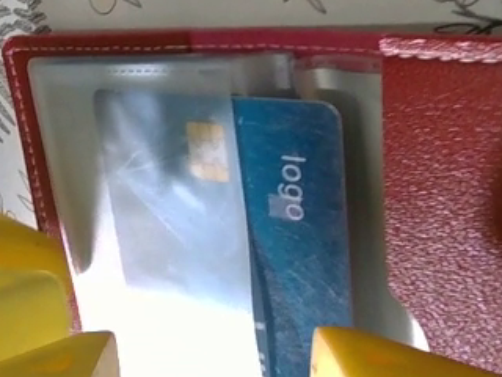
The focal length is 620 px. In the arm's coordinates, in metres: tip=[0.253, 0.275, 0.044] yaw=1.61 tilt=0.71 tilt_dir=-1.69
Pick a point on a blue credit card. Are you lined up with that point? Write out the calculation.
Blue credit card: at (306, 252)
Going straight down, the gripper lands at: (289, 297)
Error right in the picture ≈ 0.002 m
Error up in the picture ≈ 0.011 m
Picture right, in the arm's axes = (cos(yaw), sin(yaw)) = (cos(1.61), sin(1.61)) = (-0.039, 0.999)
Picture up, in the arm's axes = (-sin(yaw), cos(yaw)) = (-0.999, -0.039)
Move = error right * picture right + error up * picture up = 0.002 * (-0.039, 0.999) + 0.011 * (-0.999, -0.039) = (-0.011, 0.002) m
Goal = tip + move = (0.253, 0.275) + (-0.011, 0.002) = (0.242, 0.277) m
Distance to move = sqrt((-0.011)^2 + 0.002^2) = 0.011 m
Lined up (within 0.02 m)? 0.011 < 0.02, so yes
